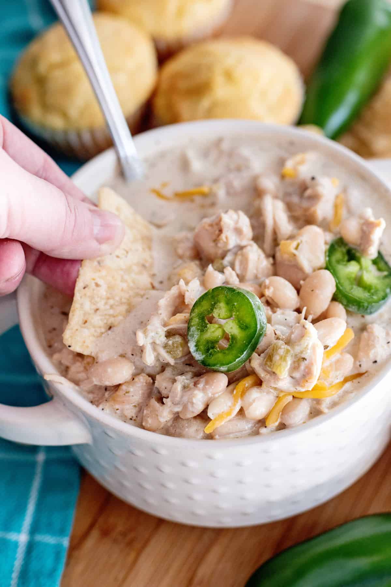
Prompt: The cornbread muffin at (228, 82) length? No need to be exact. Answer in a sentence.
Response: Judging from the image, the cornbread muffin at (228, 82) is about 7 centimetres long.

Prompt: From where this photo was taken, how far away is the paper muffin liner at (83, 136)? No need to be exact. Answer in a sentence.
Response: The distance between the camera and the paper muffin liner at (83, 136) comes out to 48 centimetres.

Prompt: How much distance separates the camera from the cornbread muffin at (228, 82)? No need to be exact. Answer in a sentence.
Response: In camera coordinates, the cornbread muffin at (228, 82) has a depth of 47 centimetres.

